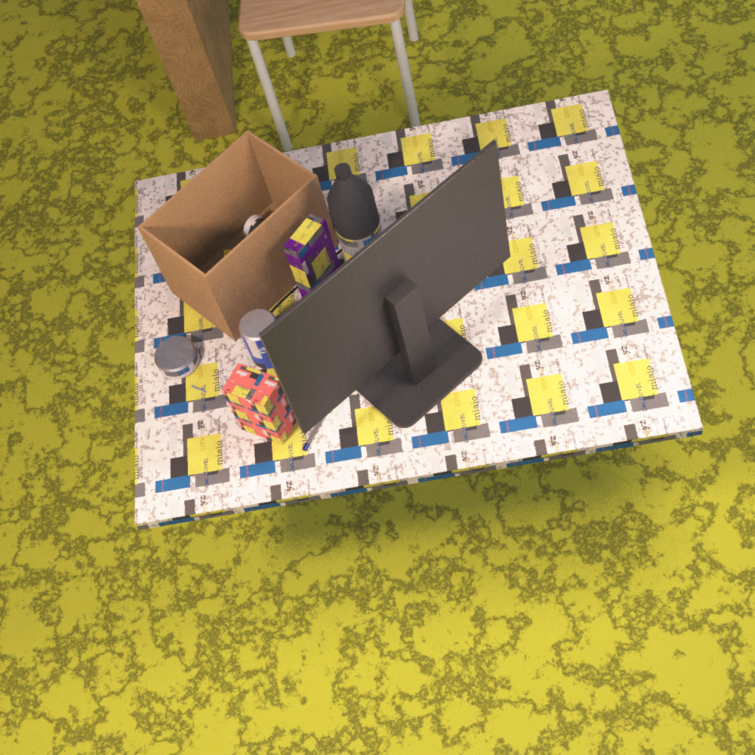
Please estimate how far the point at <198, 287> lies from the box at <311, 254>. Taking depth into account, the point at <198, 287> and the box at <311, 254> are 0.7 ft apart.
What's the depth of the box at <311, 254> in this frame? The box at <311, 254> appears at a camera distance of 7.9 ft.
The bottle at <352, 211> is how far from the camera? The estimated depth of the bottle at <352, 211> from the camera is 7.6 ft.
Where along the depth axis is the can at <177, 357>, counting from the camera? The distance from the camera to the can at <177, 357> is 8.1 ft.
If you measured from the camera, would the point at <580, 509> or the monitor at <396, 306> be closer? Of the point at <580, 509> and the monitor at <396, 306>, the one in front from the camera's view is the monitor at <396, 306>.
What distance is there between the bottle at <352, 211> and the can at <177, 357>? Taking depth into account, the bottle at <352, 211> and the can at <177, 357> are 1.5 ft apart.
